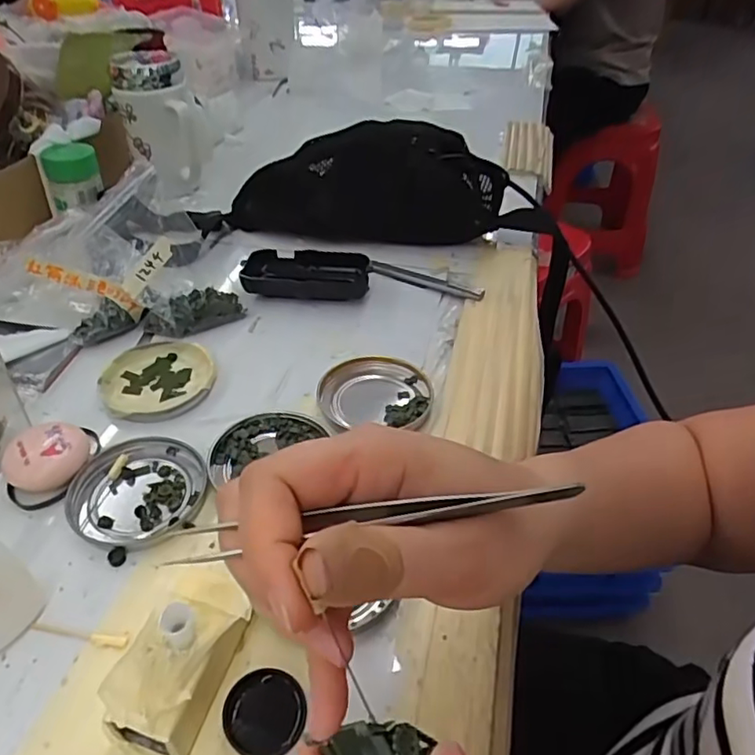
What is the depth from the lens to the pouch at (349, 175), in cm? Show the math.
Opposite edges: (241, 185), (503, 200)
Actual span across the line of sight ≈ 26.3 cm
Span in the image = √((503 - 241)² + (200 - 185)²) = 262 px
Focal length ≈ 590 px
Distance = focal length · actual span / span in the image = 590 · 26.3 / 262 = 59.2 cm
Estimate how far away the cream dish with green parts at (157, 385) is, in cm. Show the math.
Opposite edges: (99, 396), (216, 366)
Actual span across the line of sight ≈ 8.8 cm
Span in the image = √((216 - 99)² + (396 - 366)²) = 121 px
Distance = focal length · actual span / span in the image = 590 · 8.8 / 121 = 42.9 cm
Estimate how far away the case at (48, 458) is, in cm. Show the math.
Opposite edges: (2, 455), (91, 455)
Actual span across the line of sight ≈ 5.5 cm
Span in the image = 91 - 2 = 89 px
Distance = focal length · actual span / span in the image = 590 · 5.5 / 89 = 36.5 cm
